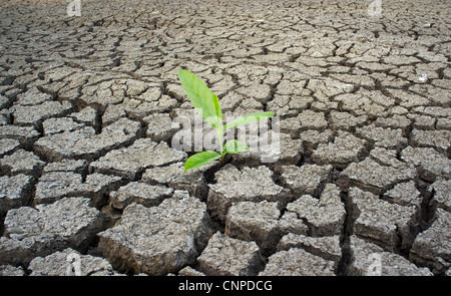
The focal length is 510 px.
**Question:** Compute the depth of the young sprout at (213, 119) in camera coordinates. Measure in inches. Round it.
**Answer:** 29

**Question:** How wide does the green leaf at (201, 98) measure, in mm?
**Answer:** 33

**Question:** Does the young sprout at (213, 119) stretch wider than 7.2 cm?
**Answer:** yes

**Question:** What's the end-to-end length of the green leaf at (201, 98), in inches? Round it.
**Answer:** 4

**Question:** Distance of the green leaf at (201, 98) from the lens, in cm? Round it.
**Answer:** 74

